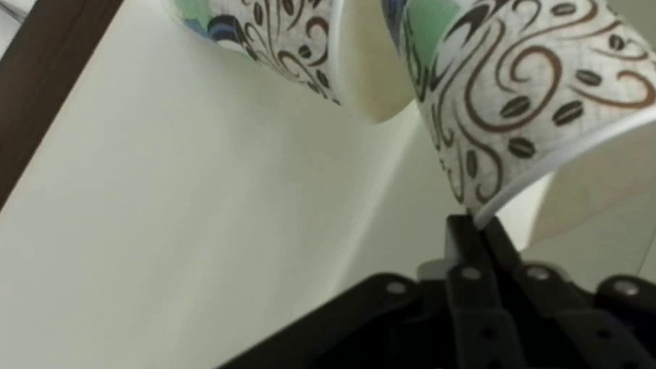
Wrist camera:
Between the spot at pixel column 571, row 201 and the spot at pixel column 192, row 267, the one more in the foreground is the spot at pixel column 571, row 201.
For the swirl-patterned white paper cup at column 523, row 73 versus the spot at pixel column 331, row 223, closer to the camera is the swirl-patterned white paper cup at column 523, row 73.
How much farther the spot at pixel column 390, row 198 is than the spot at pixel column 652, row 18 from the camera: 12.0 cm.
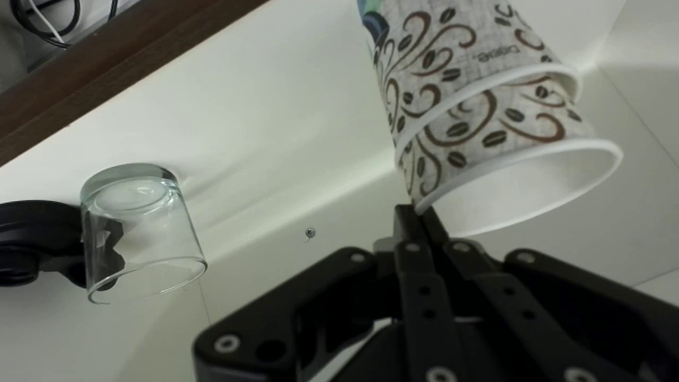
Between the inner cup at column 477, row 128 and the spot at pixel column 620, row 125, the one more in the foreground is the inner cup at column 477, row 128.
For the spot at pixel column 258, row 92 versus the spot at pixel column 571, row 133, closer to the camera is the spot at pixel column 571, row 133.
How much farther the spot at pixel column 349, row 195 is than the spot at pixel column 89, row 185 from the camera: 21.1 cm.
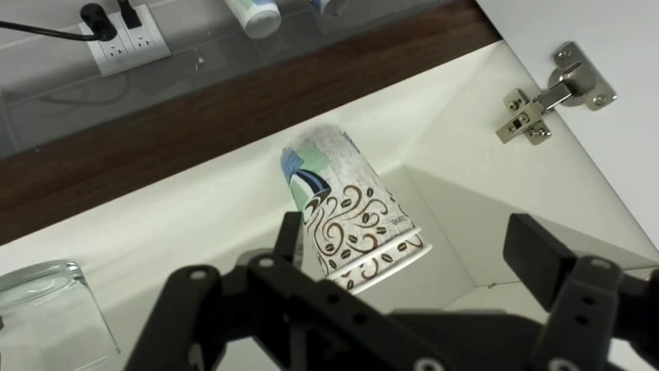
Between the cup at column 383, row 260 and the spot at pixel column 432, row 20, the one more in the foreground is the cup at column 383, row 260.
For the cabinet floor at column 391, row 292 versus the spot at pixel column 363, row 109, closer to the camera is the spot at pixel column 363, row 109.
